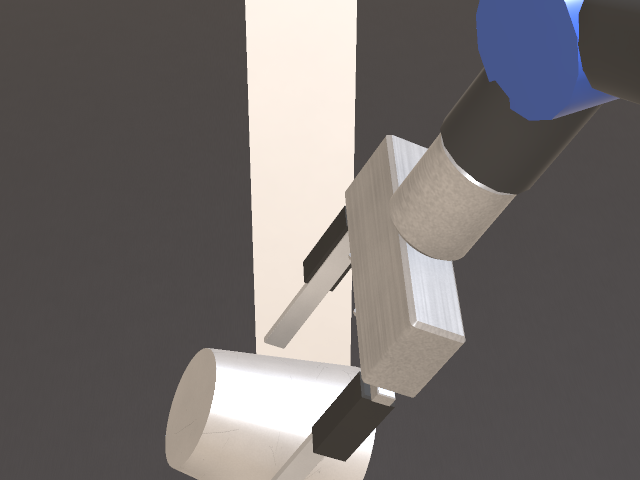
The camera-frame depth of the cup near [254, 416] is 609 millimeters.
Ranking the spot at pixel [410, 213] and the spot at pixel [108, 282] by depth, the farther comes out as the spot at pixel [108, 282].
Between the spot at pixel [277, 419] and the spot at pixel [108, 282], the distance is 1913 millimeters.
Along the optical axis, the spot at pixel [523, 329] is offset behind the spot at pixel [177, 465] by 1740 millimeters.
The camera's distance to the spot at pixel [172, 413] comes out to 653 millimeters.
